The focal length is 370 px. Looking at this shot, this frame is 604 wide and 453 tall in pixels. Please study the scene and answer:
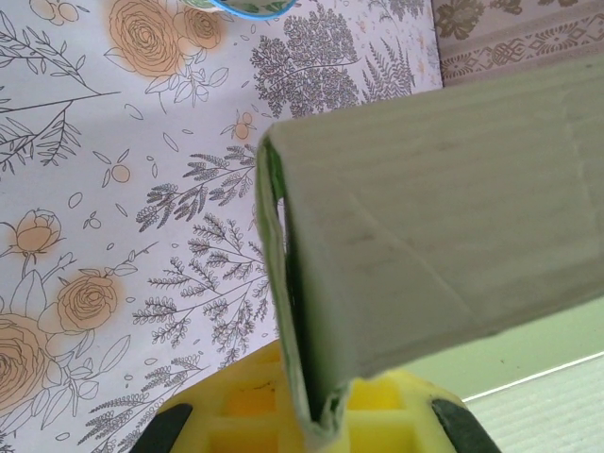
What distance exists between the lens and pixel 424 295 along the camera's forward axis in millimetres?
51

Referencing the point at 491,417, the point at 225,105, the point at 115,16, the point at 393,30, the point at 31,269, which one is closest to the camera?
the point at 491,417

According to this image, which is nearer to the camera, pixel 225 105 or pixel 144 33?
pixel 144 33

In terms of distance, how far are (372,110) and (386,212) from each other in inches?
0.78

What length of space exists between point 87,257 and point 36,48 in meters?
0.095

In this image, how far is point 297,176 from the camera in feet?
0.191

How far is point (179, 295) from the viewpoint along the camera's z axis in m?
0.214

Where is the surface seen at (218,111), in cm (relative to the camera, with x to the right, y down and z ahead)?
(-5.6, -7.4, 23.5)

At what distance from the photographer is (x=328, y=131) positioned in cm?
6.2

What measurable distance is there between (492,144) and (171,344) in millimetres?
200

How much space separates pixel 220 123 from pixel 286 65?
87 mm

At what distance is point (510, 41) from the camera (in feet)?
1.761

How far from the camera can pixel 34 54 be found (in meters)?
0.159

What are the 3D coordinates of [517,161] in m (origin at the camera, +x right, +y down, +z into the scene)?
(0.036, -0.011, 0.061)

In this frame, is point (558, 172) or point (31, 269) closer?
point (558, 172)

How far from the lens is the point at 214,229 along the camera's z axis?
23.3 centimetres

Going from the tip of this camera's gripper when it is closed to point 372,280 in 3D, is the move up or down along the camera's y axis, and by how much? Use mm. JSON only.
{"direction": "up", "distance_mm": 27}

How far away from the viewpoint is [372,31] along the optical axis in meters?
0.394

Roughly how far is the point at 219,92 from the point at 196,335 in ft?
0.503

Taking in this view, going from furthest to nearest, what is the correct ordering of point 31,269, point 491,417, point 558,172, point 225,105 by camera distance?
1. point 225,105
2. point 31,269
3. point 491,417
4. point 558,172

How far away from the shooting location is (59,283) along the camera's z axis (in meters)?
0.166

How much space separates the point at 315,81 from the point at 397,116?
10.75 inches

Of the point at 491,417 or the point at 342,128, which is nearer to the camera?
the point at 342,128

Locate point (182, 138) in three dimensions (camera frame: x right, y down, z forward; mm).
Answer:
(-72, -52, 216)

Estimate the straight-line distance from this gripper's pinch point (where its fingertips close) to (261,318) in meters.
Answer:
0.177

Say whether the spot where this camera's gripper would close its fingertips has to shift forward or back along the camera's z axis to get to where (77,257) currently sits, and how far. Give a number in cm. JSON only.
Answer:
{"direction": "forward", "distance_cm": 7.8}

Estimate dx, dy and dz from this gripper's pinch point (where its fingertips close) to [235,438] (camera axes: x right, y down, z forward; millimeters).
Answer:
(-13, 0, -34)
